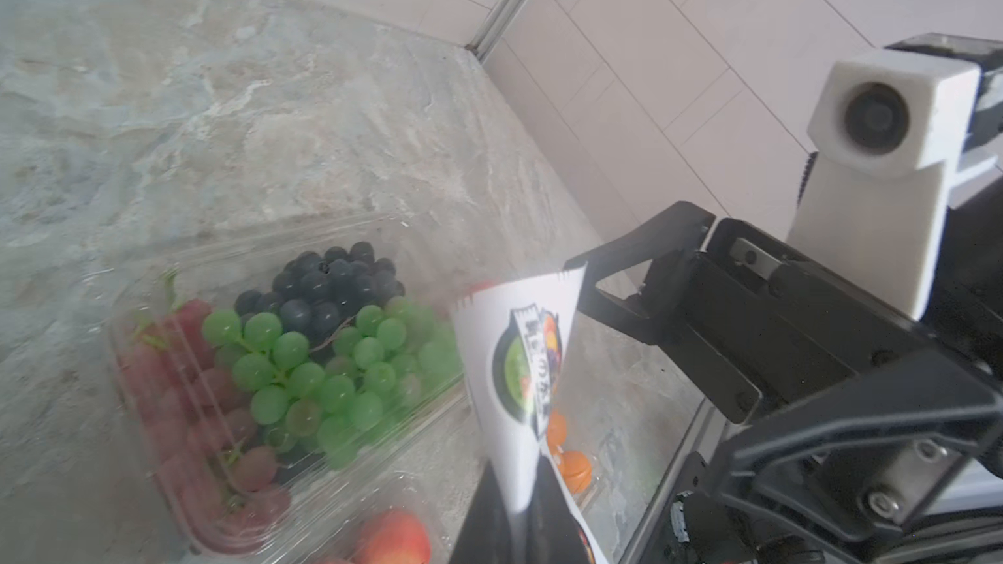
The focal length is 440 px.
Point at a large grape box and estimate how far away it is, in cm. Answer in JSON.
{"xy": [278, 397], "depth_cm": 23.1}
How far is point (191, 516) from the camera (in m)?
0.209
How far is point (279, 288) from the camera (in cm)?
28.1
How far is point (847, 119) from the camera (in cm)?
15.7
